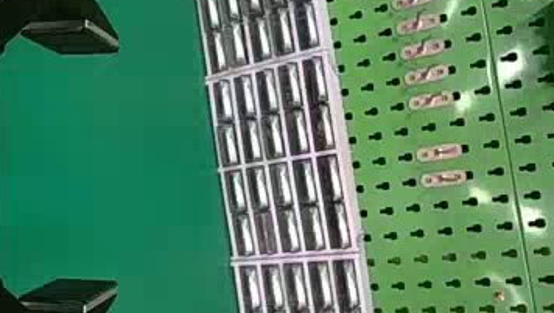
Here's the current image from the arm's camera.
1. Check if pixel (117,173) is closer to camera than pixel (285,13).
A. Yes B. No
A. Yes
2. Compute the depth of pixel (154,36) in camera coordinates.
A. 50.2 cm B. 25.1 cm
A. 50.2 cm
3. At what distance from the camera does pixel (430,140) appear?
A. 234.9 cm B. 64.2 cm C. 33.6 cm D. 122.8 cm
B. 64.2 cm
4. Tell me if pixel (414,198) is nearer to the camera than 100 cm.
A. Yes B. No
A. Yes
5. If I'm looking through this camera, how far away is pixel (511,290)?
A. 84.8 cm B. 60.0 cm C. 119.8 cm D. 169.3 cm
B. 60.0 cm
